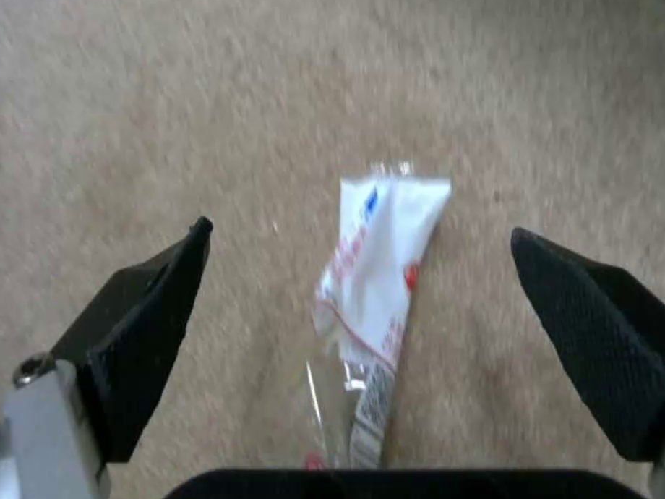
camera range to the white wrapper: 17.9 centimeters
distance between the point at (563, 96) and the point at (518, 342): 10.7 centimeters
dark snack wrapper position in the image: not in view
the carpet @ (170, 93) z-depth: 21.9 centimeters
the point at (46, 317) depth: 19.8 centimeters
